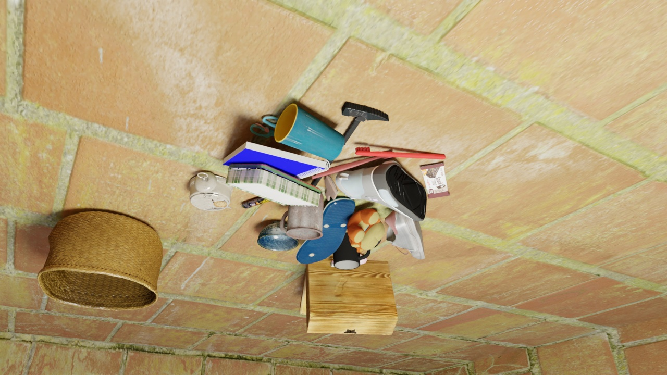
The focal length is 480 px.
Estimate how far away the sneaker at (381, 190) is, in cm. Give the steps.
Edge pixels: (336, 175), (426, 206)
Real size across the view ≈ 22.7 cm
Apparent size = sqrt((426 - 336)^2 + (206 - 175)^2) = 95 px
Depth = focal length * real size / apparent size = 480 * 22.7 / 95 = 114.7 cm
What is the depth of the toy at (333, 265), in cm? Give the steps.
Edge pixels: (330, 265), (366, 262)
Real size across the view ≈ 11.6 cm
Apparent size = sqrt((366 - 330)^2 + (265 - 262)^2) = 36 px
Depth = focal length * real size / apparent size = 480 * 11.6 / 36 = 154.7 cm
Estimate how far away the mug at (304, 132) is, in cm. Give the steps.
Edge pixels: (278, 117), (337, 156)
Real size across the view ≈ 13.7 cm
Apparent size = sqrt((337 - 278)^2 + (156 - 117)^2) = 71 px
Depth = focal length * real size / apparent size = 480 * 13.7 / 71 = 92.6 cm
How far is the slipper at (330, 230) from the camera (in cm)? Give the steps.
Edge pixels: (349, 198), (309, 263)
Real size across the view ≈ 21.2 cm
Apparent size = sqrt((349 - 309)^2 + (263 - 198)^2) = 76 px
Depth = focal length * real size / apparent size = 480 * 21.2 / 76 = 133.9 cm
